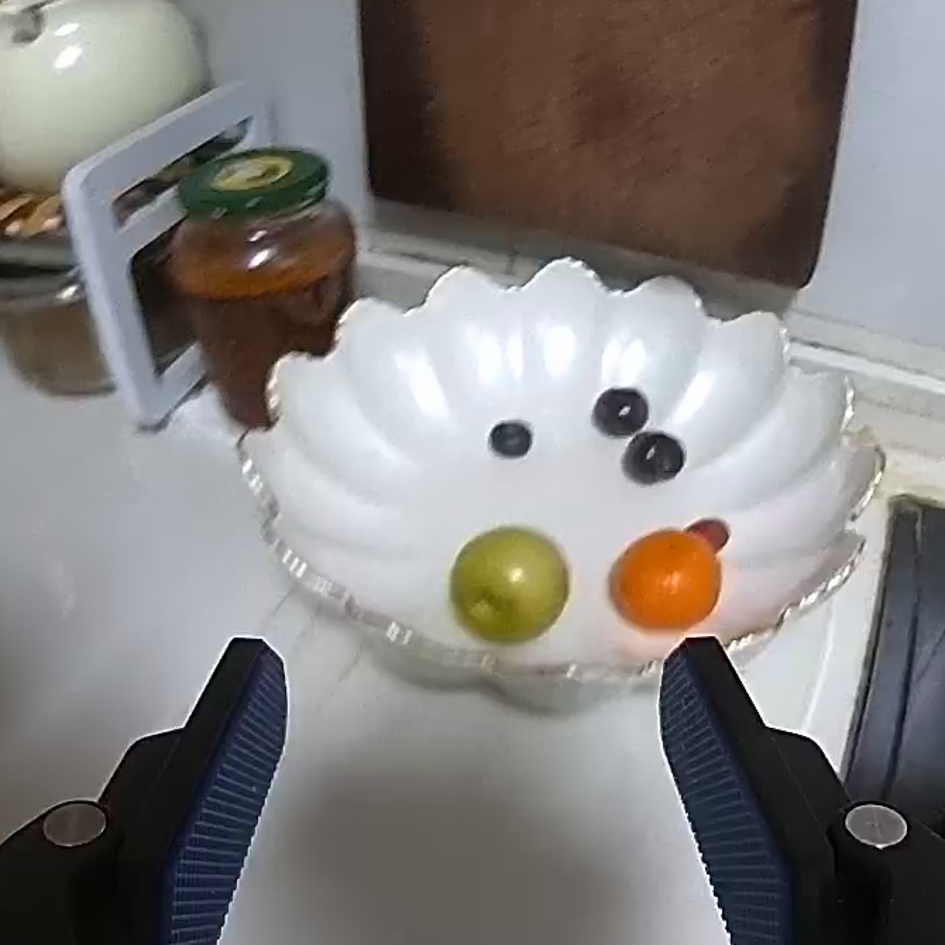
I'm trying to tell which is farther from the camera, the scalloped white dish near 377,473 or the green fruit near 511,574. scalloped white dish
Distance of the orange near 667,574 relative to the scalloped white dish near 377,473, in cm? 16.5
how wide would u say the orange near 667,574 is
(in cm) 4.5
